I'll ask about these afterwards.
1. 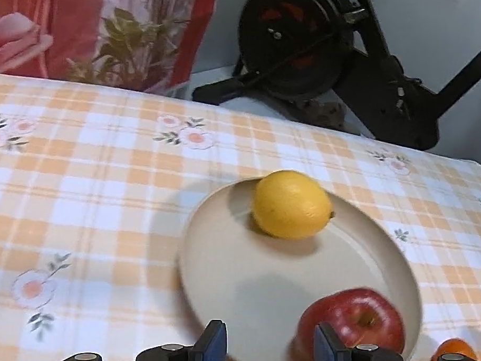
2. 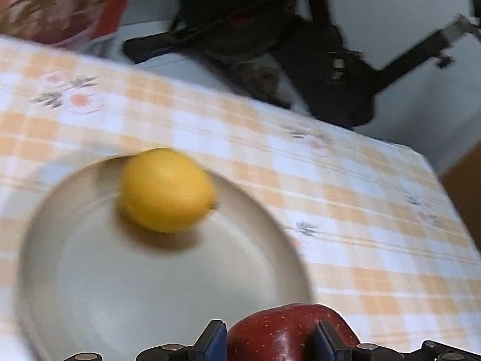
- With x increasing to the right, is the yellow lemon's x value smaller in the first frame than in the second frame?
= no
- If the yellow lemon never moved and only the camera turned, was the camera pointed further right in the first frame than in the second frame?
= no
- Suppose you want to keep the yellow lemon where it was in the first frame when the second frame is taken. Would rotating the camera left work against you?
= no
